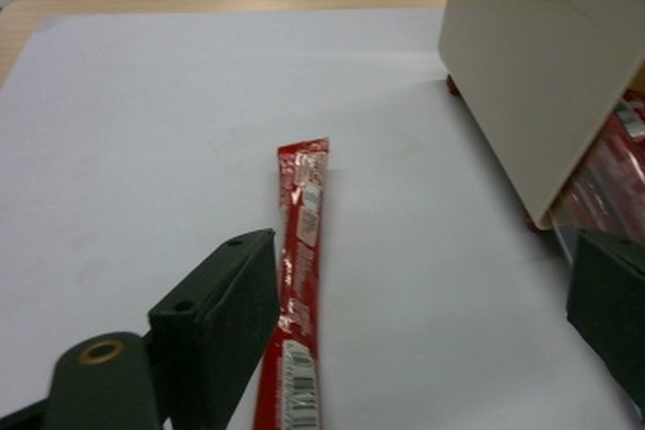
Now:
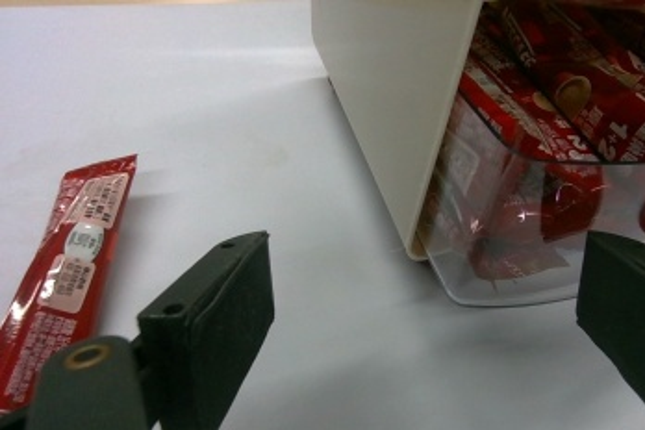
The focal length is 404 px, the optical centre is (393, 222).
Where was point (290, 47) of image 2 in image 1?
[408, 52]
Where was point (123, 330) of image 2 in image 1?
[332, 264]
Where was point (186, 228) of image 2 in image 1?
[359, 196]
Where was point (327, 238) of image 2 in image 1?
[462, 211]
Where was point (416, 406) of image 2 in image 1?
[540, 333]
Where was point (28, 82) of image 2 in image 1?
[219, 76]
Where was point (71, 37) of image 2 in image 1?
[239, 39]
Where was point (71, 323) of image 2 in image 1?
[311, 253]
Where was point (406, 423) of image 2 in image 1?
[535, 343]
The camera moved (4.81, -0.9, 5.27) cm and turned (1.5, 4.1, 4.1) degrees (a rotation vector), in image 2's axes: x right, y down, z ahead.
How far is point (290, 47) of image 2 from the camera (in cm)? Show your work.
In image 1: (408, 52)
Lens distortion: small
Without the rotation = (408, 52) rotated by (-1.5, -4.1, -4.1) degrees = (367, 65)
Disparity in x = 367 - 290 = 77 px
Pixels from centre = 367 - 393 = -26 px
Depth = (focal length * move right - pixels from centre * move ahead) / disparity = (404 * 4.81 - (-26) * 5.27) / 77 = (1943.24 - (-137.02)) / 77 = 2080.26 / 77 = 27.0 cm
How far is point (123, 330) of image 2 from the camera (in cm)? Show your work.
In image 1: (332, 264)
Lens distortion: small
Without the rotation = (332, 264) rotated by (-1.5, -4.1, -4.1) degrees = (305, 281)
Disparity in x = 305 - 123 = 182 px
Pixels from centre = 305 - 393 = -88 px
Depth = (focal length * move right - pixels from centre * move ahead) / disparity = (404 * 4.81 - (-88) * 5.27) / 182 = (1943.24 - (-463.76)) / 182 = 2407 / 182 = 13.2 cm
